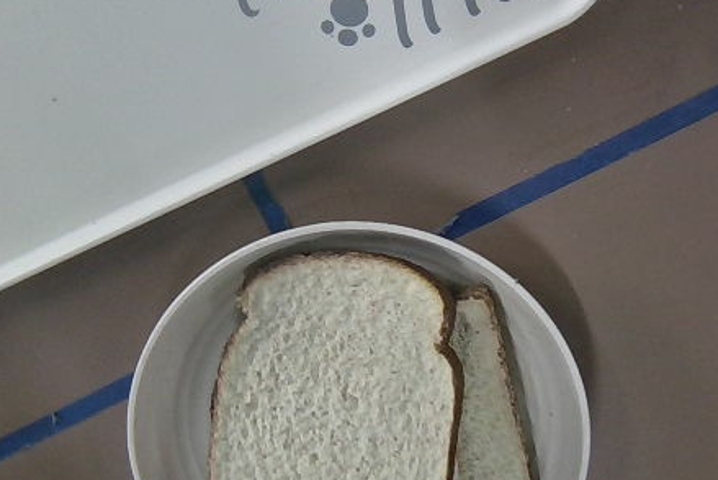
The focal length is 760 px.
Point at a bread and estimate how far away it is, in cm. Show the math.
Position in the image: (336, 405)
Edge pixels: (211, 414), (455, 424)
Size in pixels = sqrt((455 - 211)^2 + (424 - 414)^2) = 244 px
Physical size ≈ 10.3 cm
Distance from the camera = focal length * physical size / size in pixels = 760 * 10.3 / 244 = 32.1 cm
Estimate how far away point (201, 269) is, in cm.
33.5
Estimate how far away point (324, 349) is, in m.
0.311
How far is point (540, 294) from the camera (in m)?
0.335
